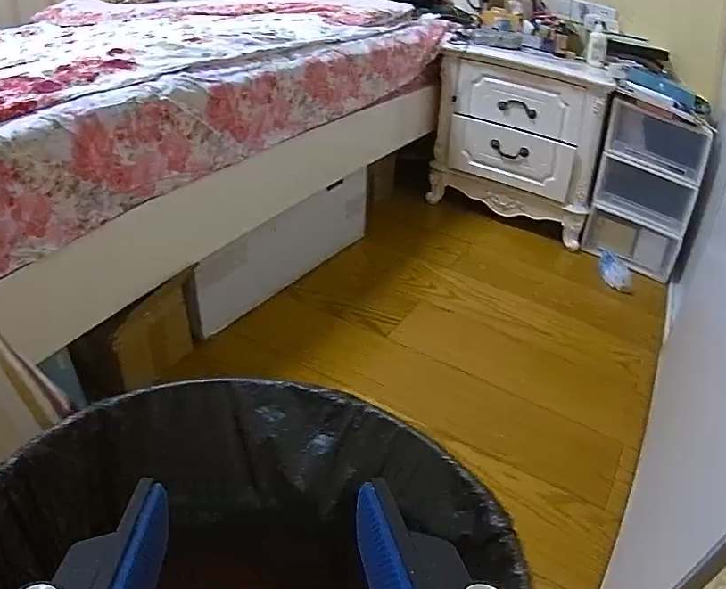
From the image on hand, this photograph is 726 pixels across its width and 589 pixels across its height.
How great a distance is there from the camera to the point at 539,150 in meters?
1.577

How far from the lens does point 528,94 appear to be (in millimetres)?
1518

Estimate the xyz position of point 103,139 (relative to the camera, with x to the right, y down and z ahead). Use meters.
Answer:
(-0.367, -0.238, 0.720)

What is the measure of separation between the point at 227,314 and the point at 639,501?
3.067 ft

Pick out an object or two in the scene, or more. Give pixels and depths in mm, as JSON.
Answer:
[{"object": "floral cover", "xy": [102, 114], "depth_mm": 703}, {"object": "black-lined trash bin", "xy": [12, 486], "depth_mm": 227}, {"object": "white nightstand", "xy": [516, 133], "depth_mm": 1588}]

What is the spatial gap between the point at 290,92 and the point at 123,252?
1.578ft

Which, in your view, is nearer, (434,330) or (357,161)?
(434,330)

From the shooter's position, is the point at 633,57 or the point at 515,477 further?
the point at 633,57

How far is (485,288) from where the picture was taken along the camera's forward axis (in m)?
1.453

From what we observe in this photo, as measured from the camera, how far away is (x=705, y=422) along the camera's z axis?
0.630m

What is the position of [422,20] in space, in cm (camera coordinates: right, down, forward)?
(21.2, -84.7, 154.9)

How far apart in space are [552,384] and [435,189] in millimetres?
874

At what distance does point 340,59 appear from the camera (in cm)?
117.1

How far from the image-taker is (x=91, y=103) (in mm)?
698

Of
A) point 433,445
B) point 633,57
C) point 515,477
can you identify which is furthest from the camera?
point 633,57

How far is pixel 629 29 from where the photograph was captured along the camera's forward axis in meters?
1.616

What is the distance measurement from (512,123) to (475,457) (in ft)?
3.431

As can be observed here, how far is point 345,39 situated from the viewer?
3.999ft
